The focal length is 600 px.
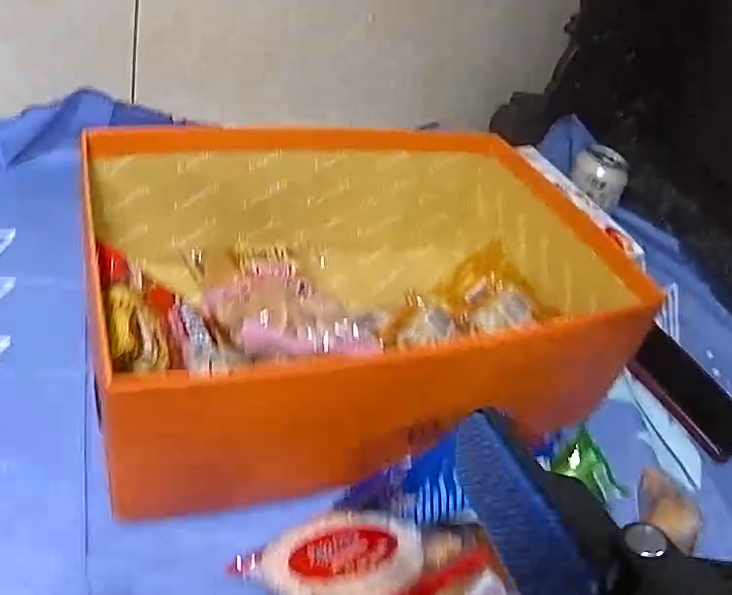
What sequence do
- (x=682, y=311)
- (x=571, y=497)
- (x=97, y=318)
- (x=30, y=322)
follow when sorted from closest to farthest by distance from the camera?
(x=571, y=497) < (x=97, y=318) < (x=30, y=322) < (x=682, y=311)

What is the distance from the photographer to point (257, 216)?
0.44 meters

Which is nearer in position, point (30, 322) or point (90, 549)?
point (90, 549)

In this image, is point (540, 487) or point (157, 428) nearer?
point (540, 487)

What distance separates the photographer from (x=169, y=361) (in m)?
0.30

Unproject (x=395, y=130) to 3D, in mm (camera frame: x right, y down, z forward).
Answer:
(26, -126, 451)

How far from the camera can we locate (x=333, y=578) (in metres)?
0.24

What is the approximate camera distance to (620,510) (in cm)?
36.9

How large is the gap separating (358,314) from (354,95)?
0.922 feet

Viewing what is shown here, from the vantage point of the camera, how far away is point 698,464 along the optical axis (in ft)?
1.35

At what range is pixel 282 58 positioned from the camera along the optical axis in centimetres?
55.5

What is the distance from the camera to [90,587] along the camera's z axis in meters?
0.25

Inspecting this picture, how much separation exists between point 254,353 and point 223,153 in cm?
14.5

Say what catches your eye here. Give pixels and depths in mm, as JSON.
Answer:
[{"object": "dark phone", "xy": [691, 386], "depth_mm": 483}, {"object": "orange box", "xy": [354, 413], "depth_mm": 275}, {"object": "can", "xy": [598, 169], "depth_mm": 610}]

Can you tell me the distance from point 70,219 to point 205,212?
0.14 metres

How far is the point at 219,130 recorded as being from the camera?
1.267ft

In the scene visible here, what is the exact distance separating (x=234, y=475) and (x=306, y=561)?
55 millimetres

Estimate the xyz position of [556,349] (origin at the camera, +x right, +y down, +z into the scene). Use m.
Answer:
(0.106, 0.029, 0.319)
